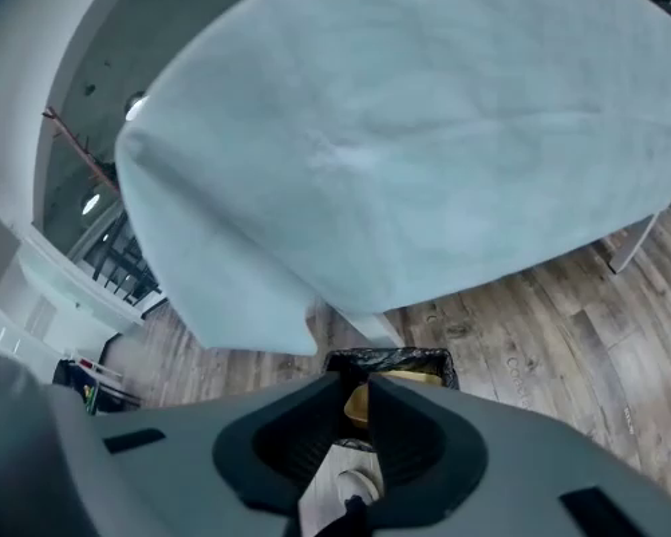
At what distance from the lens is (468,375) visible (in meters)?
0.483

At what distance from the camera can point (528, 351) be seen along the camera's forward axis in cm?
41.8

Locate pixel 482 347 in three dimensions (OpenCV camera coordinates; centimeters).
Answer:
(44.9, 24.4, 50.4)

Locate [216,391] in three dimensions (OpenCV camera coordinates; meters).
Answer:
(-0.642, 0.642, 0.897)

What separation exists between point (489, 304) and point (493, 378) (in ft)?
0.799

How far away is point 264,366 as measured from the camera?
85.5 centimetres

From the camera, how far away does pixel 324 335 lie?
804mm

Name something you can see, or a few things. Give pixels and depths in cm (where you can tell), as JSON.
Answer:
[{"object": "container", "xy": [359, 399]}, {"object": "bin", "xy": [391, 362], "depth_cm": 36.9}]

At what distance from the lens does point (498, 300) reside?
55.2 centimetres

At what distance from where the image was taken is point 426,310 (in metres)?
0.674

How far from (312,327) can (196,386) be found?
0.880 meters

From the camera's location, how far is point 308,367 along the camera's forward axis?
2.471 feet

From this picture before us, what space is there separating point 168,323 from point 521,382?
8.512 ft

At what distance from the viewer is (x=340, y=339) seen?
760 mm
